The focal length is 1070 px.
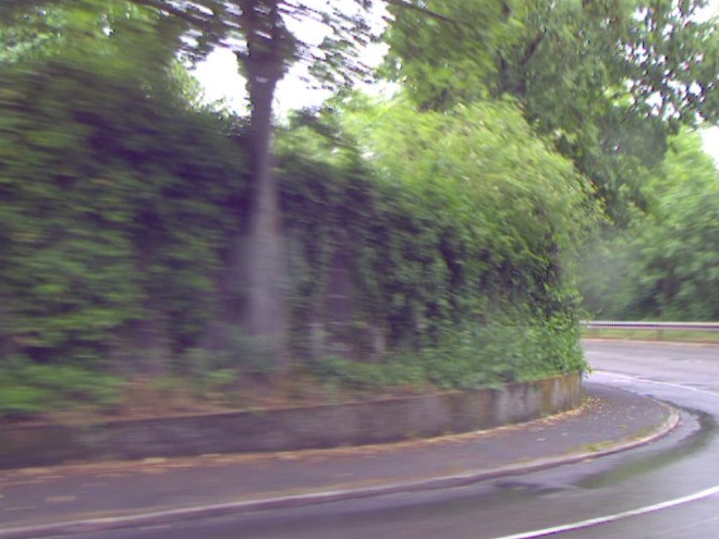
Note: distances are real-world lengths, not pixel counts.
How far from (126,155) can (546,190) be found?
8.63m

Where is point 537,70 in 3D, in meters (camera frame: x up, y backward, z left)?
(3.91, -22.45, -3.61)

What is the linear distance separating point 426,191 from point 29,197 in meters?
5.92

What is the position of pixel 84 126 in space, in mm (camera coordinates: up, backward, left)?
(1335, -10339, 2692)

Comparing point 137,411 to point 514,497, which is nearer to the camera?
point 137,411

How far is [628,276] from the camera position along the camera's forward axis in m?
50.3

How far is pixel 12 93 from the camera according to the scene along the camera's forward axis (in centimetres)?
971

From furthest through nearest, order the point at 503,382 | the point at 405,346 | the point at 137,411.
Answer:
the point at 503,382 → the point at 405,346 → the point at 137,411

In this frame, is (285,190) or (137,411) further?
(285,190)

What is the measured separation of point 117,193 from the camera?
1042 centimetres

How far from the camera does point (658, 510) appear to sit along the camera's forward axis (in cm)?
885

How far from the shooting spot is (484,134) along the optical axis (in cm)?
1635

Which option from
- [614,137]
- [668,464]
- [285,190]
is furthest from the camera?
[614,137]

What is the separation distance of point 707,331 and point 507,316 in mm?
26743

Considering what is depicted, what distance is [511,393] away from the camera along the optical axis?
15611 mm

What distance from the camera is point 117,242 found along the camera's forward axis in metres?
10.4

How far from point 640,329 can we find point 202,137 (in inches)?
1432

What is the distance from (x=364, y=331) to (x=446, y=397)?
4.42ft

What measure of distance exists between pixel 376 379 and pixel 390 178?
268 centimetres

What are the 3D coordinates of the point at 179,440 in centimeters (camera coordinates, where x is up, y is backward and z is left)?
(-158, -1011, 173)

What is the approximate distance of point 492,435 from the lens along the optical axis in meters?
12.7

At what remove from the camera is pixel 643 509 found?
8.98 metres

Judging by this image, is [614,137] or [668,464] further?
[614,137]
